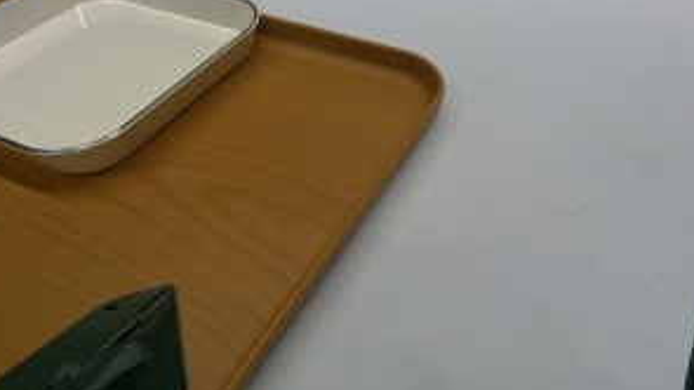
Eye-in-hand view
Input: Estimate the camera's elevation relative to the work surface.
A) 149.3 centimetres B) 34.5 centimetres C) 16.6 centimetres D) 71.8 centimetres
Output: C)
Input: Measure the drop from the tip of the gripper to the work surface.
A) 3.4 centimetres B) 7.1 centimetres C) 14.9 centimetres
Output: B)
